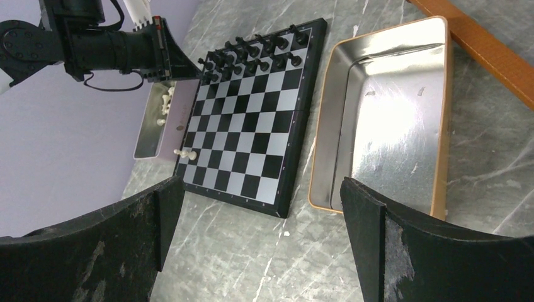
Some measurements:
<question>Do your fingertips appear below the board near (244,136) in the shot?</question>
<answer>yes</answer>
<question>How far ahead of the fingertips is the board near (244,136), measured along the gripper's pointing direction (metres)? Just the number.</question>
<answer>0.206</answer>
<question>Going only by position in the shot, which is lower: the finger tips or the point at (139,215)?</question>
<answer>the point at (139,215)</answer>
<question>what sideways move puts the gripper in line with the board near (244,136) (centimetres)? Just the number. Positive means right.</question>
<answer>-3.8</answer>
